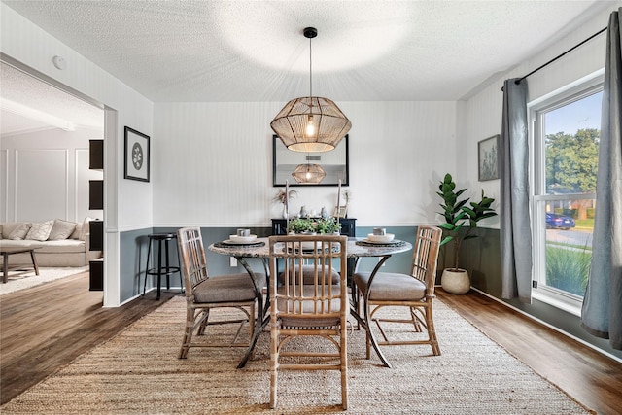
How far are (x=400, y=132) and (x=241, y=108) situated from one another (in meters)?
2.12

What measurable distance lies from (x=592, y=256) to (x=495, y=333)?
936 millimetres

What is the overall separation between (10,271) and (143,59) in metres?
4.47

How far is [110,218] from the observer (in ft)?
10.7

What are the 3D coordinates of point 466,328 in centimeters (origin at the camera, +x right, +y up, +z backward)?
(131, -102, -259)

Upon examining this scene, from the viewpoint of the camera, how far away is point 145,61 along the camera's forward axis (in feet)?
9.52

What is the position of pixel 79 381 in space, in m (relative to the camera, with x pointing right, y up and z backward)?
(-1.37, -1.03, -1.82)

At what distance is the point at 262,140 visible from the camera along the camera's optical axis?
4.03 meters

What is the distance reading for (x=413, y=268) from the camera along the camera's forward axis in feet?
8.30

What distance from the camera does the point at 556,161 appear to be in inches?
106

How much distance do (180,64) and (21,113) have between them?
4.20 m

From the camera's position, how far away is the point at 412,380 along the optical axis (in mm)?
1822

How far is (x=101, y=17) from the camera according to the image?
221cm

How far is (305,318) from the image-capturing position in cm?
170

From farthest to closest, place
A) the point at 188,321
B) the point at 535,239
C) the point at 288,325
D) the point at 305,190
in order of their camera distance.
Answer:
the point at 305,190 > the point at 535,239 > the point at 188,321 > the point at 288,325

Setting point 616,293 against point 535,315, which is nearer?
point 616,293

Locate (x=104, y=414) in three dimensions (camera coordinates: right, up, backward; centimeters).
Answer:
(-104, -104, -154)

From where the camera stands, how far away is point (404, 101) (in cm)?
404

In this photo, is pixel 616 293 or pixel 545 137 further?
pixel 545 137

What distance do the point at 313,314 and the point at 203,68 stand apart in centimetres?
262

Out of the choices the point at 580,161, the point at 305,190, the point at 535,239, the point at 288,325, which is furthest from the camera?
the point at 305,190

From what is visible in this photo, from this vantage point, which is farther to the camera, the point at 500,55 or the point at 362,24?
the point at 500,55

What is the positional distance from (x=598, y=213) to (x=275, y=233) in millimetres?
2923
